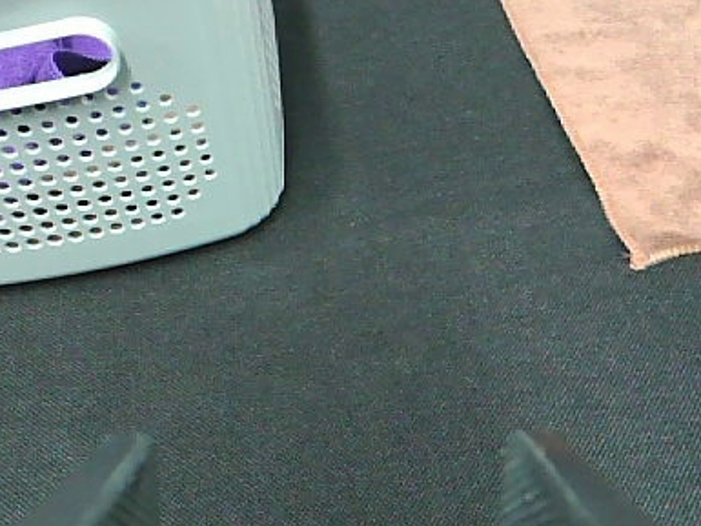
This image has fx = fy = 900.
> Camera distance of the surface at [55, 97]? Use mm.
361 millimetres
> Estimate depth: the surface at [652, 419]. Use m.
0.392 metres
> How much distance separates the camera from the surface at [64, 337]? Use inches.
17.2 inches
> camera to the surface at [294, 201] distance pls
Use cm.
48.8 centimetres
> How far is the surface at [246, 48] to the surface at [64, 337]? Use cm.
16.8 centimetres
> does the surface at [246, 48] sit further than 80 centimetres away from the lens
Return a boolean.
False
